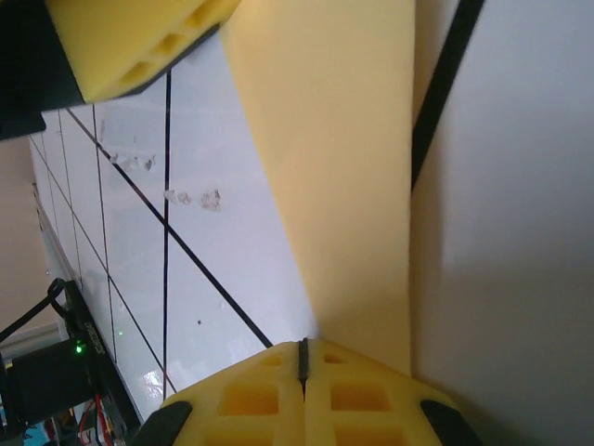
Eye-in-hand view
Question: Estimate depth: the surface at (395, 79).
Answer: 63mm

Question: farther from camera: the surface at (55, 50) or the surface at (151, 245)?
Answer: The surface at (151, 245)

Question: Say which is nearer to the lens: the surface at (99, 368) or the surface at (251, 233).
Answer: The surface at (251, 233)

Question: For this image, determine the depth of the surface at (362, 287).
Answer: 79mm

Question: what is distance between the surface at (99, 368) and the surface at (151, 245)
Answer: 225mm

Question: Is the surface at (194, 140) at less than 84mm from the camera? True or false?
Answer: False

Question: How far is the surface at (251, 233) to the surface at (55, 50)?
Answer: 65mm

